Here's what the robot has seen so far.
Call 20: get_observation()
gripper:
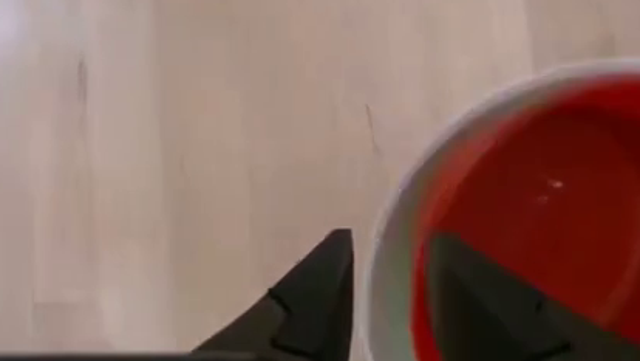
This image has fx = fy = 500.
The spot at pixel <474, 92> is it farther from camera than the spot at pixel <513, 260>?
yes
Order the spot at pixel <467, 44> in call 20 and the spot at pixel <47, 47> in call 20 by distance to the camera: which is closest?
the spot at pixel <467, 44> in call 20
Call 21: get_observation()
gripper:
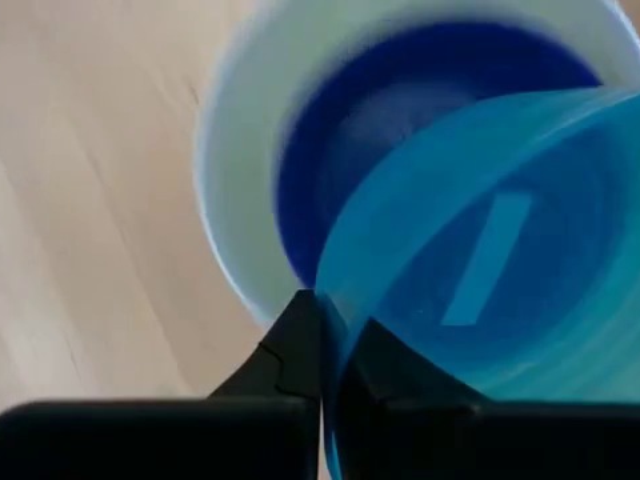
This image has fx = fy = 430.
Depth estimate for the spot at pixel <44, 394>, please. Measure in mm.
233 mm
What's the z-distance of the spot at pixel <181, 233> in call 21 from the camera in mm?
216 mm
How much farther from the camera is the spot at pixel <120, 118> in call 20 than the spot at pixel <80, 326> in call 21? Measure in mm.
47 mm
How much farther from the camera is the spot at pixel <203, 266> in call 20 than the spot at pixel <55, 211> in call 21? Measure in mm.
39 mm
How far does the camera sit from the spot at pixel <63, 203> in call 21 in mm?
214 mm
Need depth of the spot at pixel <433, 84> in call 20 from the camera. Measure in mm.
219 mm
